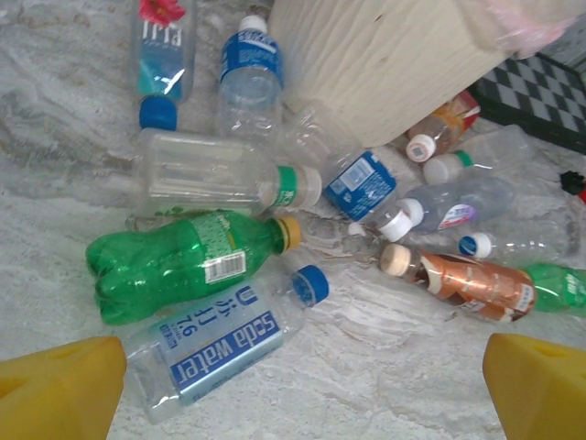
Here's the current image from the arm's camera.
If arms enter from the left and right edges of the photo and the nearer arm always does the grasp, should the right arm take the Fiji bottle at x=163, y=23?
no
If the green bottle at x=186, y=260 swapped spots with whatever lies at the centre of the frame, would the centre item head left or right?
left
If the items were listed from top to bottom as they appear in the image, would the green bottle at x=186, y=260 come before the Fiji bottle at x=163, y=23?
no
Which of left or right would make the claim 'the green bottle at x=186, y=260 isn't on the gripper's ___' a lie, judging by the camera view?
left
To measure how far the Fiji bottle at x=163, y=23 is from the gripper, holding the tape's zero end at the Fiji bottle at x=163, y=23, which way would the tape run as seen from the camera, right or left?
right
